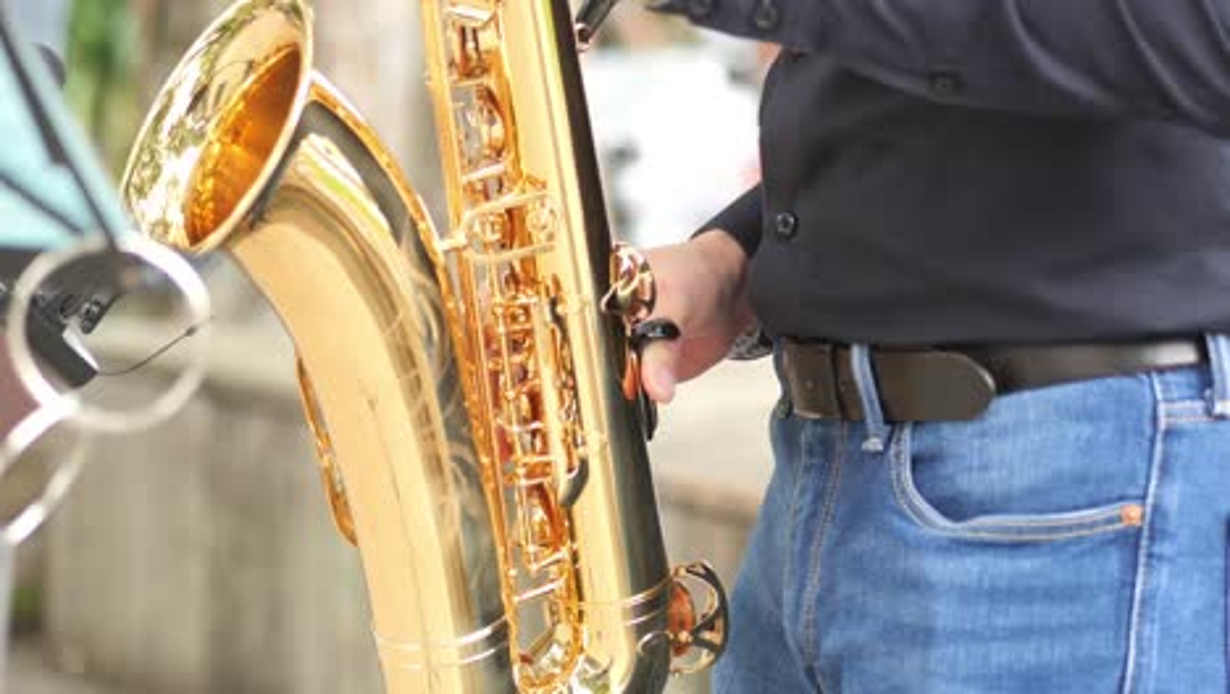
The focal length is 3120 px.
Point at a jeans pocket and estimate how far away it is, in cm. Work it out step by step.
Position in the image: (1026, 471)
Endpoints: (894, 479), (1149, 463)
Apparent span = sqrt((1149 - 894)^2 + (479 - 463)^2) = 256 px
Physical span: about 12.6 cm
Depth = focal length * physical span / apparent span = 3120 * 12.6 / 256 = 153.6 cm
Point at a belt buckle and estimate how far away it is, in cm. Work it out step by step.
Position in the image: (813, 379)
Endpoints: (802, 345), (823, 416)
Apparent span = sqrt((823 - 802)^2 + (416 - 345)^2) = 74 px
Physical span: about 3.9 cm
Depth = focal length * physical span / apparent span = 3120 * 3.9 / 74 = 164.4 cm
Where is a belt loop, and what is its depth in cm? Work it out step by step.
Position in the image: (868, 398)
Endpoints: (858, 345), (879, 450)
Apparent span = sqrt((879 - 858)^2 + (450 - 345)^2) = 107 px
Physical span: about 5.5 cm
Depth = focal length * physical span / apparent span = 3120 * 5.5 / 107 = 160.4 cm
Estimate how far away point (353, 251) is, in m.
1.690
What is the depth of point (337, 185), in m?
1.682
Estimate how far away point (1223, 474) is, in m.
1.524
